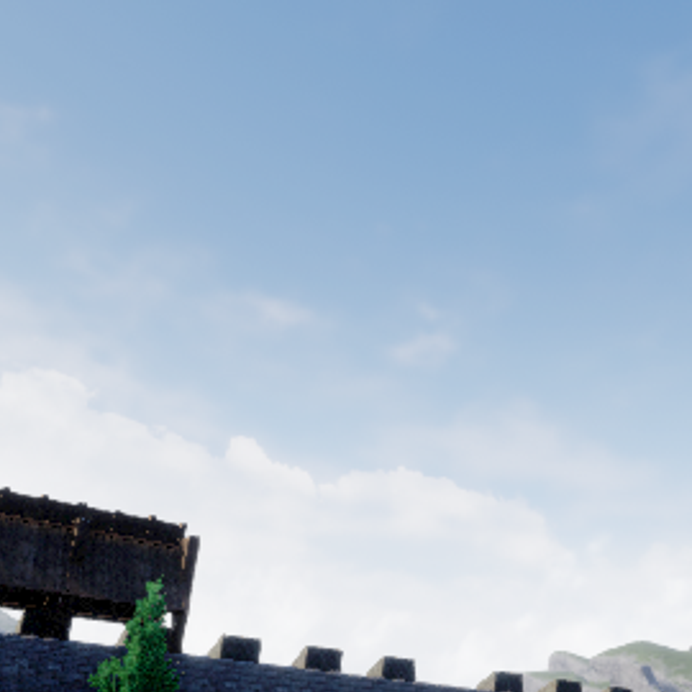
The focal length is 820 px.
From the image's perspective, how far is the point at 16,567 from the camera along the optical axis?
21028mm

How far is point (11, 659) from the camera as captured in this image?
64.7 ft

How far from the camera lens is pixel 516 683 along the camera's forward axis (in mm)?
30322

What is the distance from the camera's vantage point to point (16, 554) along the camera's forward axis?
2148cm

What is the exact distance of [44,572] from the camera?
21.2m

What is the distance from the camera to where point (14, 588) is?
2033 centimetres

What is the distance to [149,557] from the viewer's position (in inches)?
924

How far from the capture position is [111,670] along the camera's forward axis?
46.9 feet
